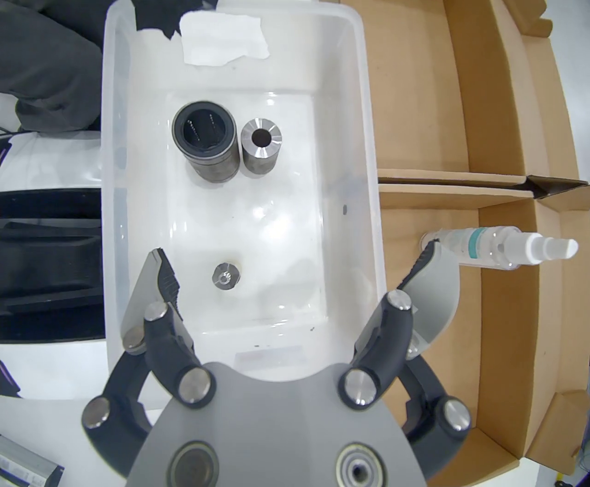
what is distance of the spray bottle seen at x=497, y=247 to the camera 7.3 in
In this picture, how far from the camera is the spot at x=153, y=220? 9.2 in
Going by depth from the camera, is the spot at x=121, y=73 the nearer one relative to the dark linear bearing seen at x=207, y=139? Yes
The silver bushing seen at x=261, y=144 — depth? 8.6 in
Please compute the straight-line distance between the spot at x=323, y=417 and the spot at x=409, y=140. 12.5 in
